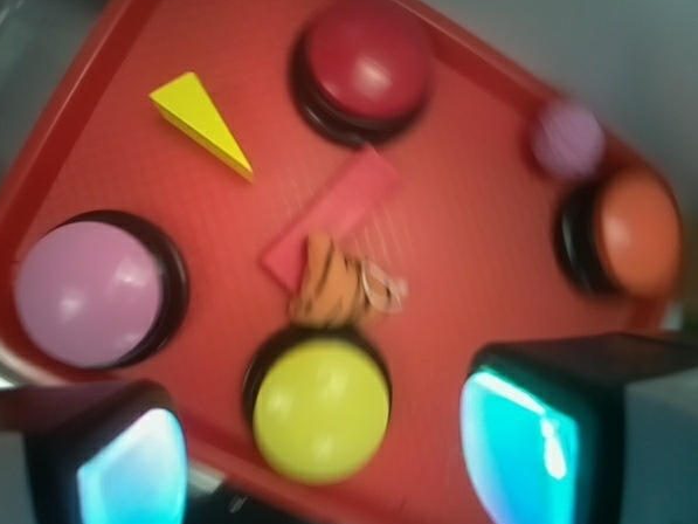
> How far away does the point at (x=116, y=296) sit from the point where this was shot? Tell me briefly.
Around 17.6 centimetres.
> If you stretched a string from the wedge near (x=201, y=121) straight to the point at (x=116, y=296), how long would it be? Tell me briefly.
Just about 9.7 centimetres.
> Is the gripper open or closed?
Open
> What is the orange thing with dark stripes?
It looks like a small tiger-striped toy with a pale loop of string.
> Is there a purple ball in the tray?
Yes, there is.
